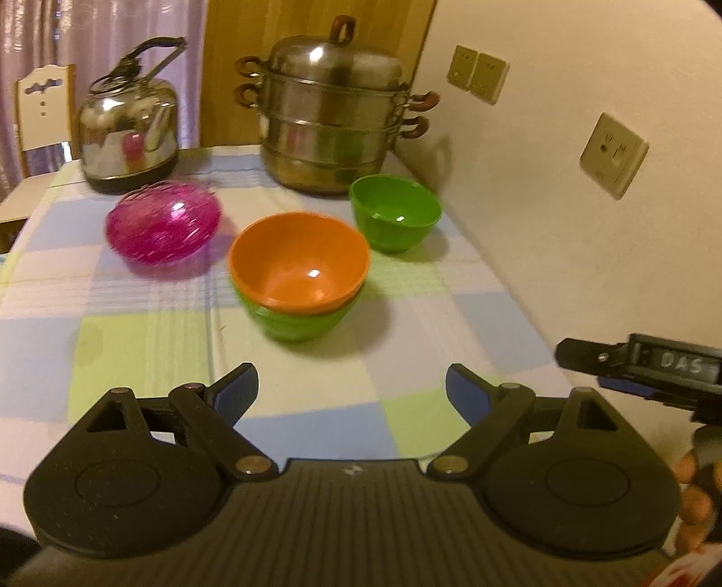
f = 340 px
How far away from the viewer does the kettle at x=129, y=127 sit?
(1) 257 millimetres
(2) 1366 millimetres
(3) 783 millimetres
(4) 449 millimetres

4

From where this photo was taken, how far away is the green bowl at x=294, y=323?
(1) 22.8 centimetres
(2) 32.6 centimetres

2

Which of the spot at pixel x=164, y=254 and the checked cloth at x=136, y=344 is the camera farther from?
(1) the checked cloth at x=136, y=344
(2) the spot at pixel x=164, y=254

2

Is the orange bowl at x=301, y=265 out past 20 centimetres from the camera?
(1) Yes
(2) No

1

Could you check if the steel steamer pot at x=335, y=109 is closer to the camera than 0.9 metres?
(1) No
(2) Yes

2

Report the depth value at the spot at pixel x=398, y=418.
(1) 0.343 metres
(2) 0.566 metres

1

